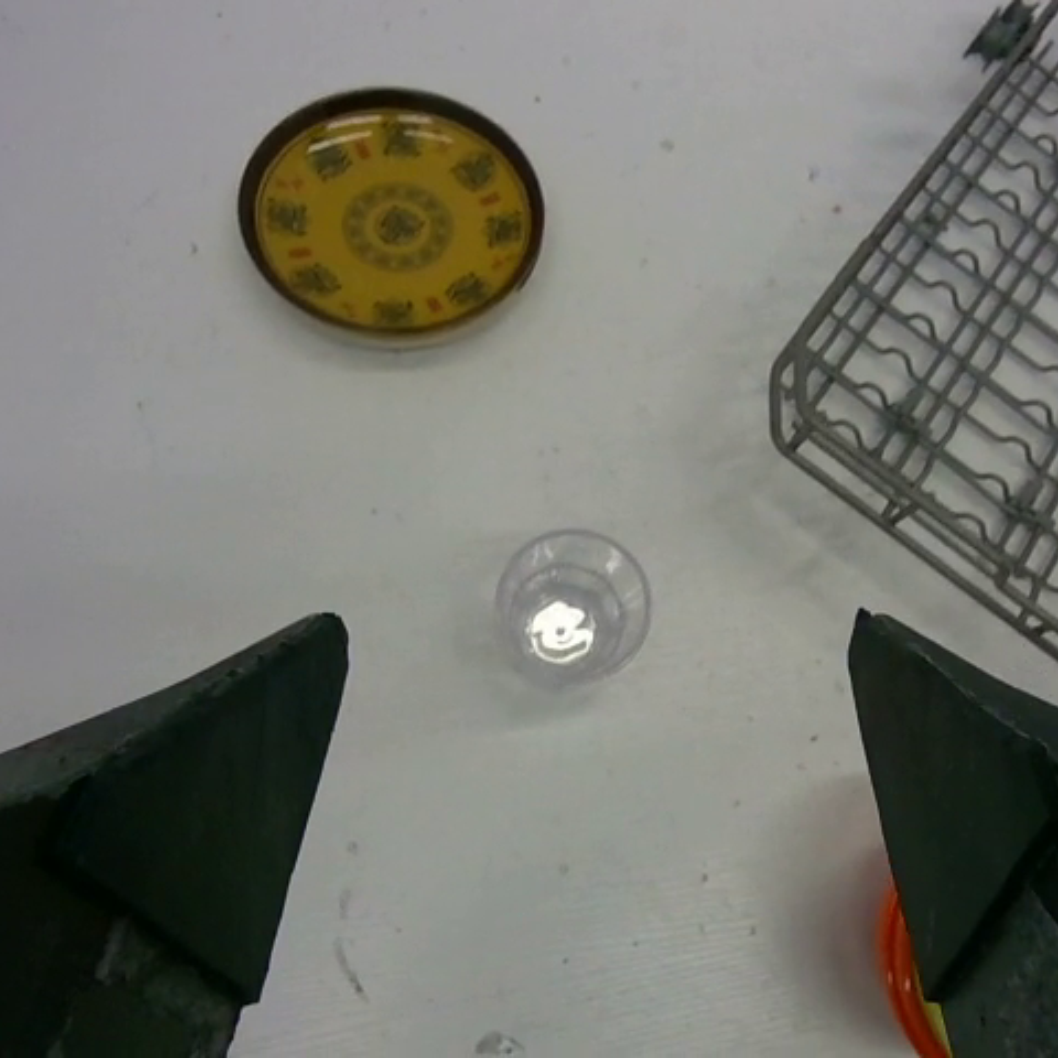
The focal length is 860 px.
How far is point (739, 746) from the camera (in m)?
0.412
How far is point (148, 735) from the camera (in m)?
0.092
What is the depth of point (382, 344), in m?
0.427
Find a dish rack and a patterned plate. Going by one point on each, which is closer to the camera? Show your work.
Dish rack: at (1056, 375), depth ≈ 50.2 cm
Patterned plate: at (391, 210), depth ≈ 44.7 cm
Compare the depths: 44.7 < 50.2
Answer: patterned plate
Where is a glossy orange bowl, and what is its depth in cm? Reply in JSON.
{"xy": [900, 990], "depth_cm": 34.1}
